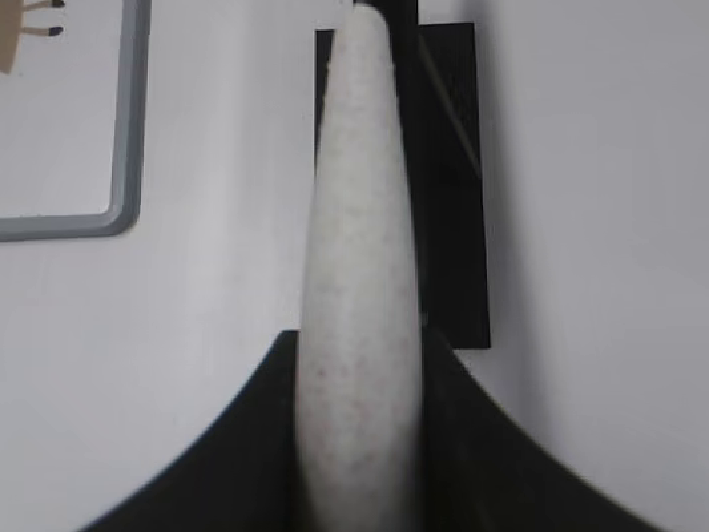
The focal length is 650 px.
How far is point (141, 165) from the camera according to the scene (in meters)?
0.316

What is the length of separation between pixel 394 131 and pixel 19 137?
26.7 centimetres

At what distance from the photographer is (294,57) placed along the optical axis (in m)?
0.320

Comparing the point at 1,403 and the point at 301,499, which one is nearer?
the point at 301,499

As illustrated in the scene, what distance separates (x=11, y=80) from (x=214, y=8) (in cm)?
10.5

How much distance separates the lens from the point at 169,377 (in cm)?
29.4

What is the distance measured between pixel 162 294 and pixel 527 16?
21.9 cm

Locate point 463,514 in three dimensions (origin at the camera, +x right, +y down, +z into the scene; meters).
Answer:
(0.011, 0.026, 0.068)

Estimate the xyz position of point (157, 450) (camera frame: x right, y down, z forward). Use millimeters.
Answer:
(-85, 79, 288)

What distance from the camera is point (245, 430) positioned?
84mm

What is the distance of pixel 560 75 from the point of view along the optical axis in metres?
0.307

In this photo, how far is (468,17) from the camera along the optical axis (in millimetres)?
318

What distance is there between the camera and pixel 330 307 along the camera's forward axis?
95 millimetres

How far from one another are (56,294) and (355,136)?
0.244 m

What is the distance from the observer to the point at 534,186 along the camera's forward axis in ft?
0.975

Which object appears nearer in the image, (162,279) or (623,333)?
(623,333)

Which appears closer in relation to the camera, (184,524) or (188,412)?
(184,524)

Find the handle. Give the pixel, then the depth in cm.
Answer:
[358, 282], 9.5 cm

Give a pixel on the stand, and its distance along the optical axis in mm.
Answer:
[451,189], 292 mm
